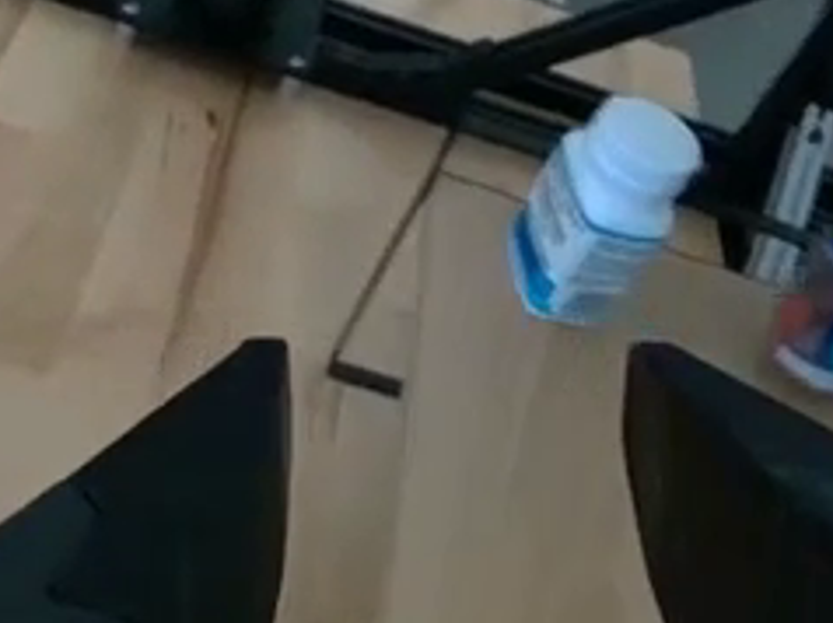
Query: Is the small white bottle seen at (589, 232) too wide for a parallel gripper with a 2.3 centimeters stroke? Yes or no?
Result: Yes
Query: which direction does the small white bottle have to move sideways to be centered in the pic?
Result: left
